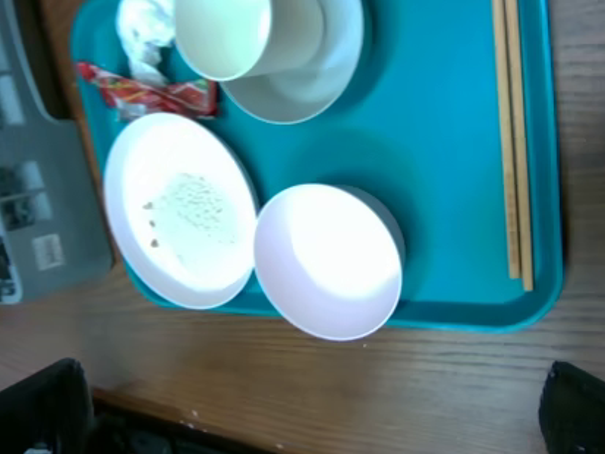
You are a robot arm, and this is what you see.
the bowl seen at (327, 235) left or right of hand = right
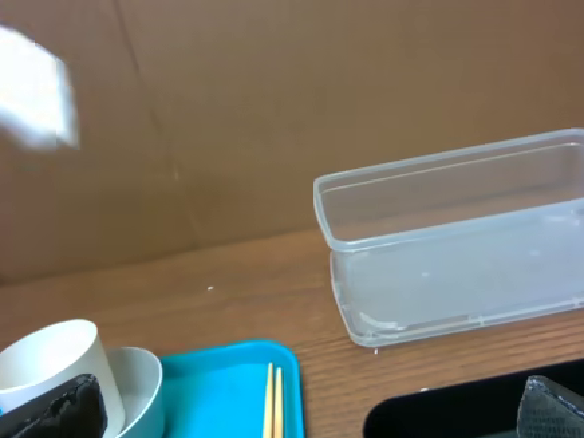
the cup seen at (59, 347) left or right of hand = left
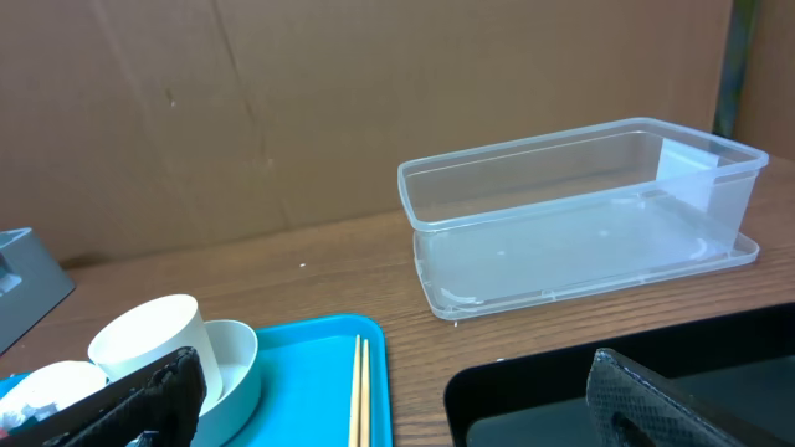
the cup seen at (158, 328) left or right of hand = left
